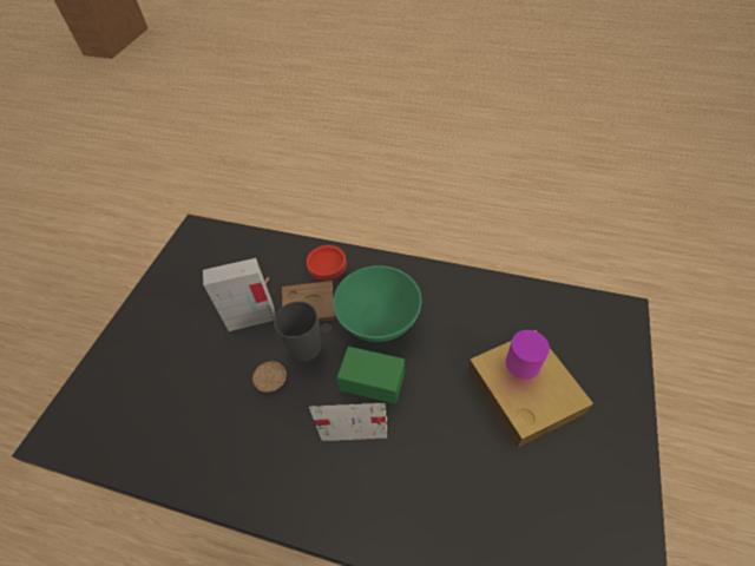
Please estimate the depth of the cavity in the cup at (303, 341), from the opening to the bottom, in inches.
2.9
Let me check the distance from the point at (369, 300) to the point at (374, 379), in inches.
6.7
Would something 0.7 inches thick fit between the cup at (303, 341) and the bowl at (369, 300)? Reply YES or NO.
YES
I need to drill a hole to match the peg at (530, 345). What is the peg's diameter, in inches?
2.0
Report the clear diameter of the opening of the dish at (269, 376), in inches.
1.9
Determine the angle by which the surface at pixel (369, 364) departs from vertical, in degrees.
90
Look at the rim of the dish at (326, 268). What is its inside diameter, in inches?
2.4
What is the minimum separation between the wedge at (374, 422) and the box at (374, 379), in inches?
1.0
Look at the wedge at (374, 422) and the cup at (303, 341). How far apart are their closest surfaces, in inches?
4.1
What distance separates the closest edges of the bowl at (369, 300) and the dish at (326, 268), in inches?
2.2
